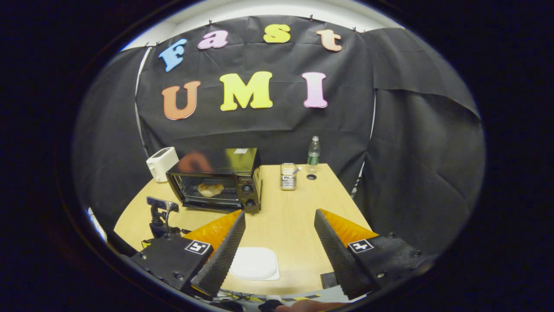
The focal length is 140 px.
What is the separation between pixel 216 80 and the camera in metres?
0.712

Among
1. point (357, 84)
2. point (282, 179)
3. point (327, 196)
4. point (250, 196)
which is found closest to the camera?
point (250, 196)

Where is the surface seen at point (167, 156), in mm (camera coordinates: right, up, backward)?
(-647, 18, -619)

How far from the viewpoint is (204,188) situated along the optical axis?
0.493 m

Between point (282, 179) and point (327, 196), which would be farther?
point (282, 179)

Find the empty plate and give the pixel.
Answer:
(254, 263)

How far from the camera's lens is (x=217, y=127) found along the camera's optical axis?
85.6 cm

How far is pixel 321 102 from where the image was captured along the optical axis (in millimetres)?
832

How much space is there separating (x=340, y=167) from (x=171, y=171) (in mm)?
1101

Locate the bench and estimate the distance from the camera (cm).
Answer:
(298, 208), 51.2 cm

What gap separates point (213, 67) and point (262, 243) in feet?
3.684

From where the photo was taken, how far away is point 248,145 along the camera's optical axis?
0.938 metres

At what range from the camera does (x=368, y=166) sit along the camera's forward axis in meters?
0.945

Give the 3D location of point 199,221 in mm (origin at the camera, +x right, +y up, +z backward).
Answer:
(-299, -270, -415)

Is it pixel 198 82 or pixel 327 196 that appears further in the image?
pixel 198 82

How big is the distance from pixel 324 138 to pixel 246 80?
71.0 cm

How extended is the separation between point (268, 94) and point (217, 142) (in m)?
0.503

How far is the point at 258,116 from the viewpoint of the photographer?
2.846 feet

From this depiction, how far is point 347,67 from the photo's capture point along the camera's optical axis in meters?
0.685
